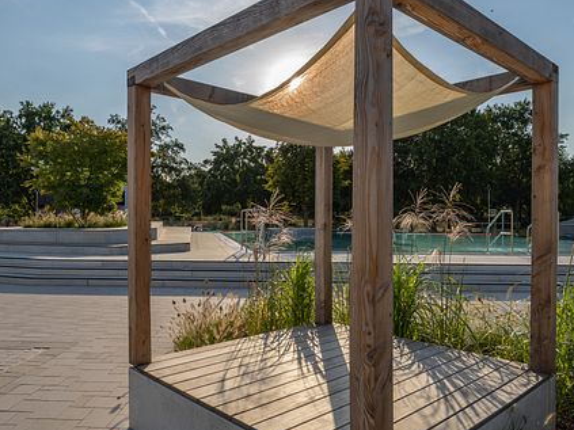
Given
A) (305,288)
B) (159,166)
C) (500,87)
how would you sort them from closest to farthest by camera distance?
(500,87)
(305,288)
(159,166)

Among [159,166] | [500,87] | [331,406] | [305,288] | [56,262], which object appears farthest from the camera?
[159,166]

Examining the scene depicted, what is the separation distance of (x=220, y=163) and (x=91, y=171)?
2031 cm

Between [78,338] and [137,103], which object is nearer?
[137,103]

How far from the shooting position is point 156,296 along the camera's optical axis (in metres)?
7.52

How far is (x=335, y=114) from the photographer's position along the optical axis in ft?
10.5

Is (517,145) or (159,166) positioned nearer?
(517,145)

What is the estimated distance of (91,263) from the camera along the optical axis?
8.99 meters

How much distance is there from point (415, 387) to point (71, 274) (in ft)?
25.6

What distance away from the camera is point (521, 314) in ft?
11.7

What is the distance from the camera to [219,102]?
3.16m

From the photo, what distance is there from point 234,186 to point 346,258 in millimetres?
27635

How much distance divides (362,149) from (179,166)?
33.1m

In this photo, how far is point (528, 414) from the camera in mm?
2409

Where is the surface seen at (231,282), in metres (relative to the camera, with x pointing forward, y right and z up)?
(8.69, -1.02, -1.25)

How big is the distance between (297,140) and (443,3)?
2061 millimetres

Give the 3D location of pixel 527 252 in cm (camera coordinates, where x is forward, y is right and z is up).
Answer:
(1160, 587, -94)

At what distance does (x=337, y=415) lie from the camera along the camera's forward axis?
2163mm

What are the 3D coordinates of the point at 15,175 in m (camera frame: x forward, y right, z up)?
(21.22, -12.07, 1.74)

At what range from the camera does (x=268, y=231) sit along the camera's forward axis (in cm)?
663

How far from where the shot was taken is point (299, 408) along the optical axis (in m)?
2.26

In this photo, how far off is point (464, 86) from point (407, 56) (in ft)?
3.72
